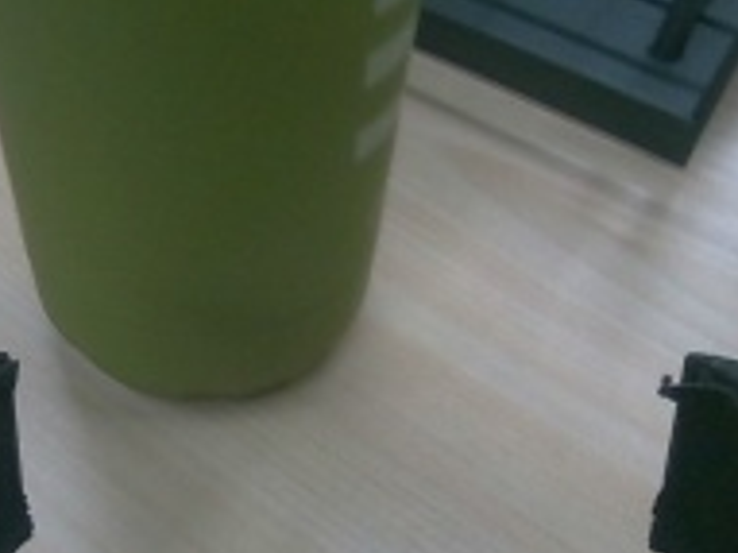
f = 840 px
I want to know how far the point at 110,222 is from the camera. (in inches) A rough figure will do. It's about 5 in away.
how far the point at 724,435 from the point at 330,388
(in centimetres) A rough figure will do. Estimated: 9 cm.
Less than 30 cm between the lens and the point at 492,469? Yes
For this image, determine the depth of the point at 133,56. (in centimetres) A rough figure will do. The camera is 11 cm from the point at 133,56.
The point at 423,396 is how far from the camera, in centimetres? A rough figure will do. 17 cm or so.
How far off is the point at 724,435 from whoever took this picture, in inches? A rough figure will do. That's 4 in.
